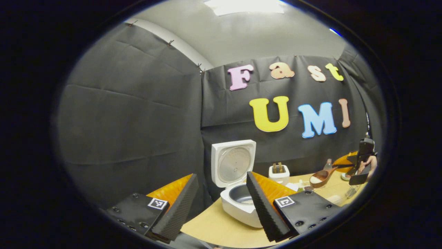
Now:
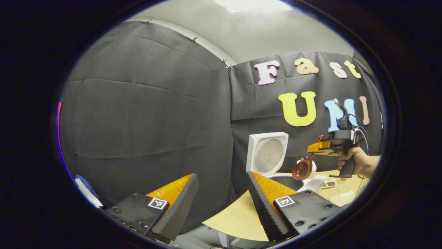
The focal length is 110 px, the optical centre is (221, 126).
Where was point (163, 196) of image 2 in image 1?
on the gripper
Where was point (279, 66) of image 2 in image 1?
[253, 70]
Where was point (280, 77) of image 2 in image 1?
[252, 82]
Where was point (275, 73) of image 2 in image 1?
[248, 78]
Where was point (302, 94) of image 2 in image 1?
[274, 99]
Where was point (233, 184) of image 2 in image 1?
[208, 190]
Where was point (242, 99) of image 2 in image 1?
[213, 105]
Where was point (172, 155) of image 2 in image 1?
[140, 163]
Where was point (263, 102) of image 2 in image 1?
[234, 108]
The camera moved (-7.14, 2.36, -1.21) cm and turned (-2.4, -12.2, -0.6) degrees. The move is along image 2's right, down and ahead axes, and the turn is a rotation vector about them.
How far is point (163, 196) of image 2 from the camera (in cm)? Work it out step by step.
In image 1: it moves with the camera, so can't triangulate
Depth ~ 7.7 cm
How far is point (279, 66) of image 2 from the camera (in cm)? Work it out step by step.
In image 1: (253, 70)
Lens distortion: too large to triangulate
Depth ~ 93.4 cm
